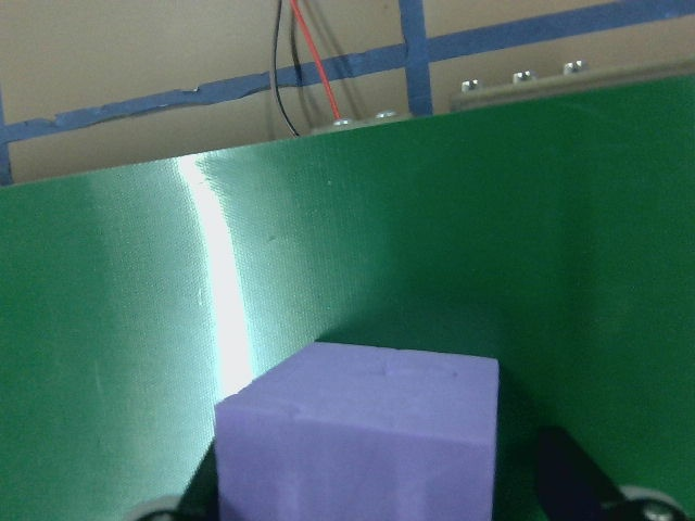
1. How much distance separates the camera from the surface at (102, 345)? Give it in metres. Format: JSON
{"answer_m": 0.190}
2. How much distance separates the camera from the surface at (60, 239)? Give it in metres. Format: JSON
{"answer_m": 0.191}
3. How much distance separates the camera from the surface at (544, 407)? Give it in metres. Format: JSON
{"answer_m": 0.147}
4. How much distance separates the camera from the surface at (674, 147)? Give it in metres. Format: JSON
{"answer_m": 0.130}
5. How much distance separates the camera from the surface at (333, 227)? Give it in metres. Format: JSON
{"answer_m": 0.159}
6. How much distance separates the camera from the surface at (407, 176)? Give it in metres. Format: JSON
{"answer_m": 0.150}
